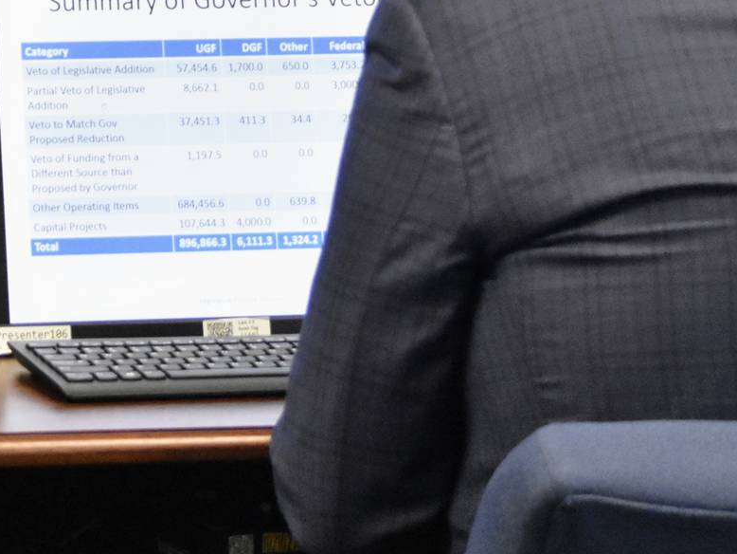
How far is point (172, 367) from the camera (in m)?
3.086
